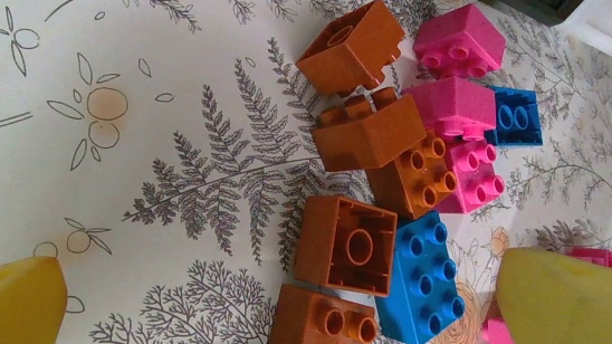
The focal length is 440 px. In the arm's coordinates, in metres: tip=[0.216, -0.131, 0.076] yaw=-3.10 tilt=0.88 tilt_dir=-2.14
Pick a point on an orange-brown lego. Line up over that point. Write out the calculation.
Orange-brown lego: at (324, 333)
Spot straight below the gripper: (173, 256)
Offset right in the image: about 0.046 m
Offset up in the image: about -0.026 m
Image right, in the arm's axes = (cos(yaw), sin(yaw)) = (cos(-3.10), sin(-3.10)) = (-0.999, -0.042)
Image up, in the arm's axes = (-sin(yaw), cos(yaw)) = (0.042, -0.999)
Move = offset right * image right + offset up * image up = 0.046 * (-0.999, -0.042) + (-0.026) * (0.042, -0.999) = (-0.047, 0.024) m
Goal = tip + move = (0.216, -0.131) + (-0.047, 0.024) = (0.169, -0.107) m
Distance to move = sqrt((-0.047)^2 + 0.024^2) = 0.053 m
Already lined up (within 0.02 m)? 0.053 >= 0.02, so no
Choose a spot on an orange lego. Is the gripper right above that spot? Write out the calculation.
Orange lego: at (359, 137)
Spot straight below the gripper: (173, 256)
Offset right in the image: about 0.061 m
Offset up in the image: about 0.041 m
Image right, in the arm's axes = (cos(yaw), sin(yaw)) = (cos(-3.10), sin(-3.10)) = (-0.999, -0.042)
Image up, in the arm's axes = (-sin(yaw), cos(yaw)) = (0.042, -0.999)
Move = offset right * image right + offset up * image up = 0.061 * (-0.999, -0.042) + 0.041 * (0.042, -0.999) = (-0.059, -0.044) m
Goal = tip + move = (0.216, -0.131) + (-0.059, -0.044) = (0.157, -0.175) m
Distance to move = sqrt((-0.059)^2 + (-0.044)^2) = 0.074 m
Lined up (within 0.02 m)? 0.074 >= 0.02, so no
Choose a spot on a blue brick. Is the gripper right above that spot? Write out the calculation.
Blue brick: at (422, 305)
Spot straight below the gripper: (173, 256)
Offset right in the image: about 0.100 m
Offset up in the image: about -0.024 m
Image right, in the arm's axes = (cos(yaw), sin(yaw)) = (cos(-3.10), sin(-3.10)) = (-0.999, -0.042)
Image up, in the arm's axes = (-sin(yaw), cos(yaw)) = (0.042, -0.999)
Move = offset right * image right + offset up * image up = 0.100 * (-0.999, -0.042) + (-0.024) * (0.042, -0.999) = (-0.101, 0.020) m
Goal = tip + move = (0.216, -0.131) + (-0.101, 0.020) = (0.115, -0.111) m
Distance to move = sqrt((-0.101)^2 + 0.020^2) = 0.103 m
Lined up (within 0.02 m)? 0.103 >= 0.02, so no
